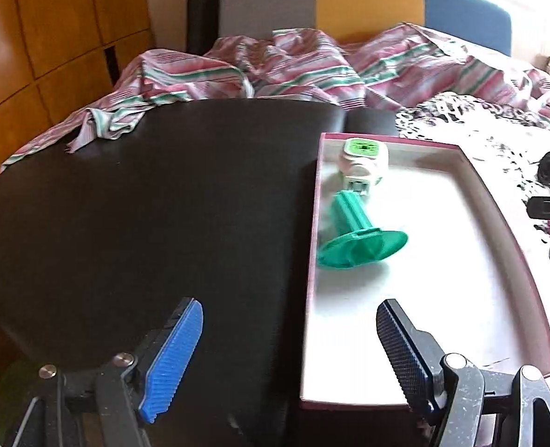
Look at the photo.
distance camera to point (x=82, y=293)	233 mm
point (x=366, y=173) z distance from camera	265 mm
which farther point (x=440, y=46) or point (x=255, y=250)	Point (x=440, y=46)
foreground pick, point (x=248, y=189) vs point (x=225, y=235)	Point (x=225, y=235)
